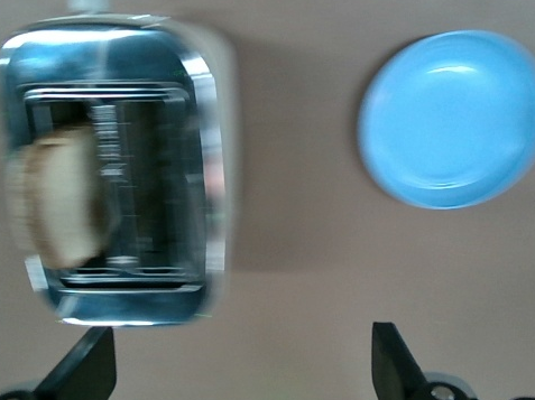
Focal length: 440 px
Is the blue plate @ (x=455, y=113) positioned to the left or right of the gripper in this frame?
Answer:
The blue plate @ (x=455, y=113)? right.
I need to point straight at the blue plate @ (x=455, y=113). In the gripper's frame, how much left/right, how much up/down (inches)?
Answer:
Shift 8.4 inches to the right and 3.8 inches up.
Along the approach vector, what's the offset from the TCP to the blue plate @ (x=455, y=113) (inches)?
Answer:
Something like 13.0 inches.
